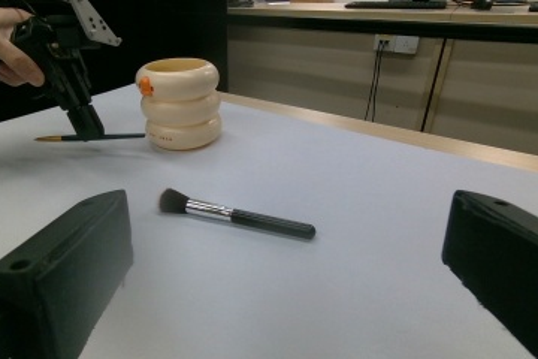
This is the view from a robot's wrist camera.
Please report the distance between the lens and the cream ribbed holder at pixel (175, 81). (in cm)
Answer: It's about 36.8 centimeters away.
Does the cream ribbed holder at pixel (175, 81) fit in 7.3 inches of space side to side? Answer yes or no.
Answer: yes
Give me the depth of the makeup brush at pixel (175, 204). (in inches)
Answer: I'd say 11.8 inches.
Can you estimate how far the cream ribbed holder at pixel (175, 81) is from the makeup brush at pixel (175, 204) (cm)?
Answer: approx 15.1 centimeters
